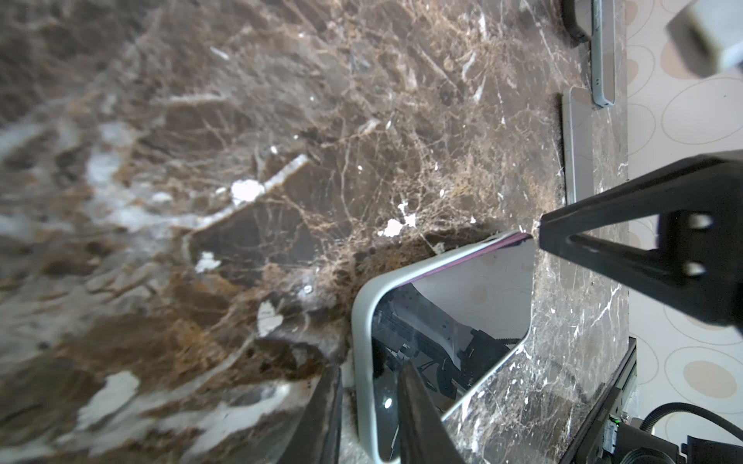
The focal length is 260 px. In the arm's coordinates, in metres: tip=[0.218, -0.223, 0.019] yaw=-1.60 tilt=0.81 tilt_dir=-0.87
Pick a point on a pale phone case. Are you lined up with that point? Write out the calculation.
Pale phone case: pixel (360, 321)
Where the gripper would land, going straight down: (364, 380)
Error right in the picture: about -0.002 m
Error up in the picture: about 0.020 m
Picture right, in the arm's axes = (cos(yaw), sin(yaw)) = (cos(-1.60), sin(-1.60)) = (-0.029, -1.000)
Picture up, in the arm's axes = (-sin(yaw), cos(yaw)) = (1.000, -0.029)
Move = error right * picture right + error up * picture up = -0.002 * (-0.029, -1.000) + 0.020 * (1.000, -0.029) = (0.020, 0.001) m
Goal = tip + move = (0.218, -0.223) + (0.020, 0.001) = (0.238, -0.222) m
Length of the move = sqrt(0.020^2 + 0.001^2) = 0.02002 m
Lined up (within 0.02 m)? 0.02002 >= 0.02, so no
